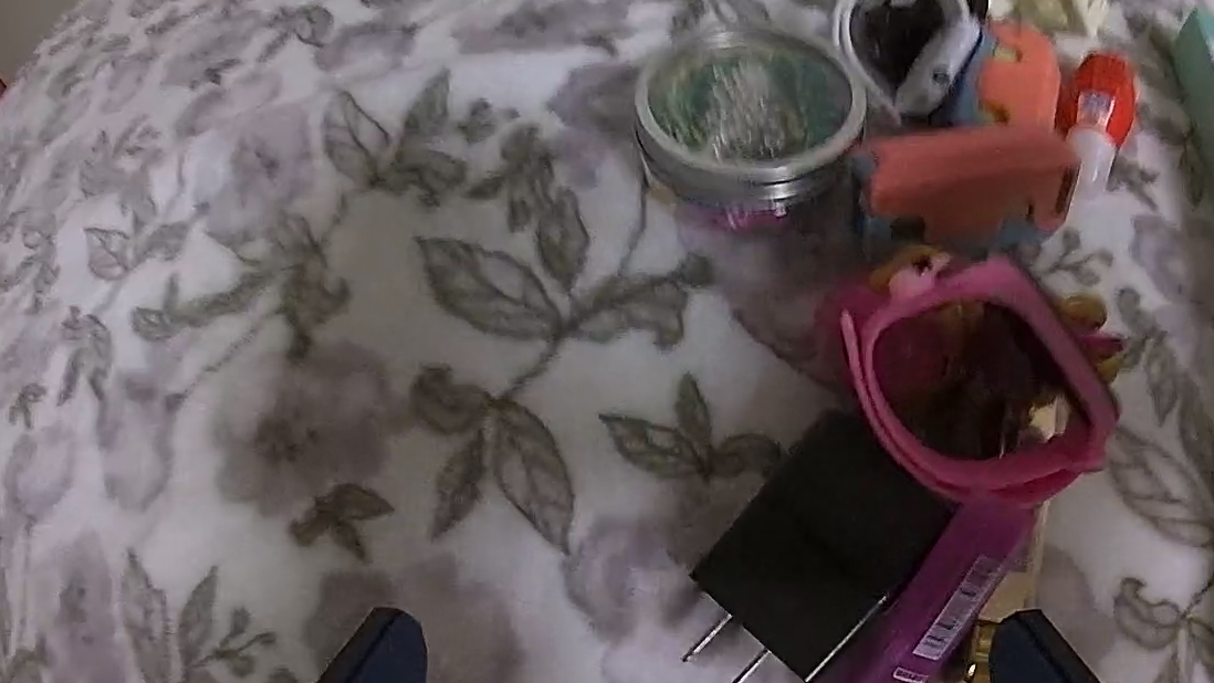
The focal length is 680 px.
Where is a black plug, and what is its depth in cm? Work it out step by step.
Position in the image: (823, 559)
Opposite edges: (743, 512), (867, 620)
Apparent span = √((867 - 743)² + (620 - 512)²) = 164 px
Real span ≈ 3.7 cm
Depth = focal length · real span / apparent span = 680 · 3.7 / 164 = 15.3 cm
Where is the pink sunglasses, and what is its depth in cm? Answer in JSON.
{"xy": [983, 377], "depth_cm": 16.2}
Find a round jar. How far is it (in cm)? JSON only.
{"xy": [747, 123], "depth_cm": 18.8}
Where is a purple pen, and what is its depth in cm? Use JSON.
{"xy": [911, 637], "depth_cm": 13.7}
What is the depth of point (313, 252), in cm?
20.9
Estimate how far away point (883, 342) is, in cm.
14.9
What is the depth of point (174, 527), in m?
0.18
